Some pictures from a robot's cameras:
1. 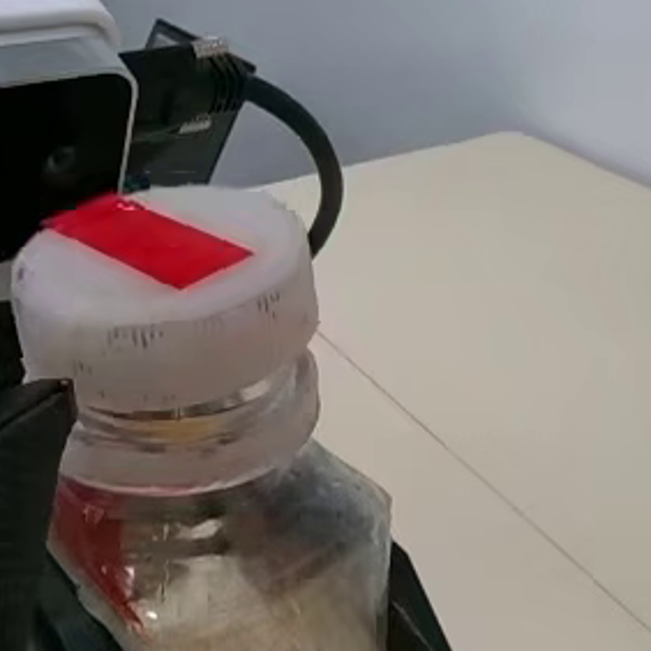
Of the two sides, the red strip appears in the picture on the left.
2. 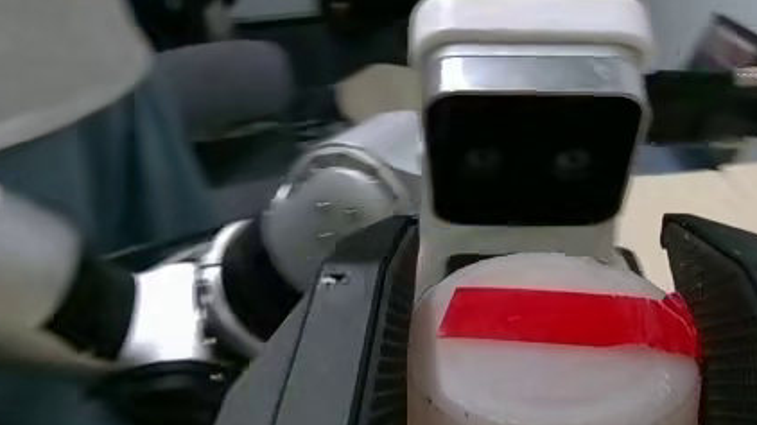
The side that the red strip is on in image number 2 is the right.
